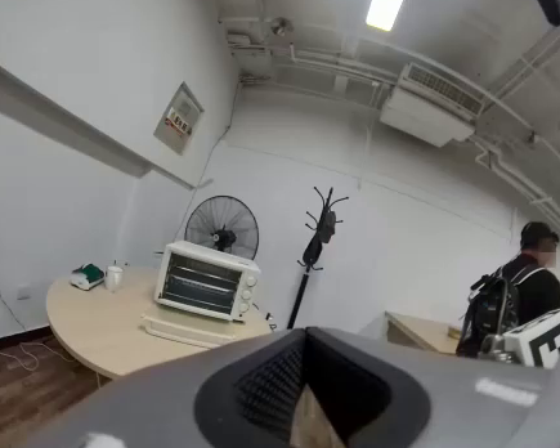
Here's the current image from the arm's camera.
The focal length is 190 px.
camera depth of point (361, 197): 2.01 metres
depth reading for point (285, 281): 1.99 metres
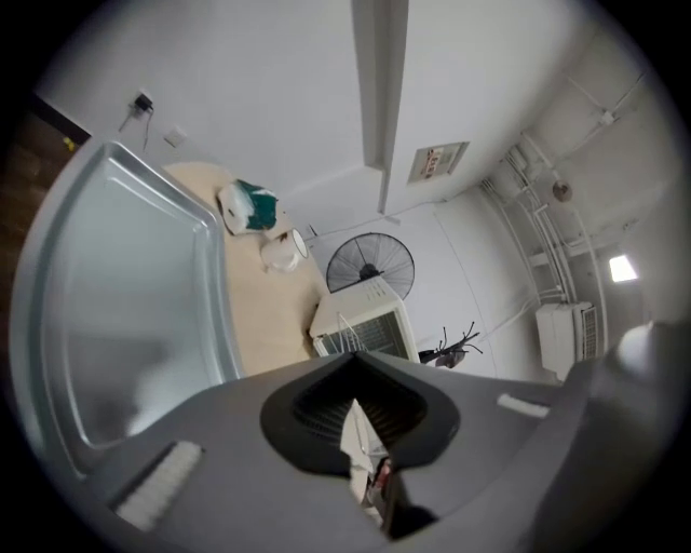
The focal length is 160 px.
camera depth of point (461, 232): 1.69 metres
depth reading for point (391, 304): 0.39 metres
